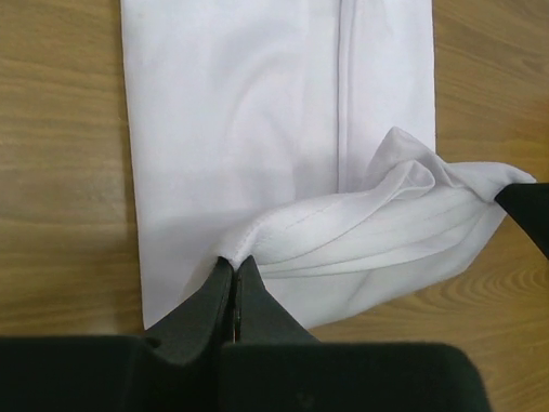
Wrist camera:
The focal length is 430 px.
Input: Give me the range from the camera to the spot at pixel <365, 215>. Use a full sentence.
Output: In camera coordinates, the spot at pixel <365, 215> has a depth of 7.4 in.
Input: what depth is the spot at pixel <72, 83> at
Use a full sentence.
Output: From the lens, the spot at pixel <72, 83> is about 7.1 in away.
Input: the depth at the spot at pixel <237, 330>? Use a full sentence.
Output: The depth of the spot at pixel <237, 330> is 3.3 in.
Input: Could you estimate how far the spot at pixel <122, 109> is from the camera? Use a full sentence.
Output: The camera sees the spot at pixel <122, 109> at a depth of 7.6 in.
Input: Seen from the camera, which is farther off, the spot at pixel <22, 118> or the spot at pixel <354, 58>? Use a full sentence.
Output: Between the spot at pixel <22, 118> and the spot at pixel <354, 58>, the object deeper in the scene is the spot at pixel <354, 58>.
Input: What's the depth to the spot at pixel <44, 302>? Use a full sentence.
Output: Looking through the camera, the spot at pixel <44, 302> is about 6.7 in away.
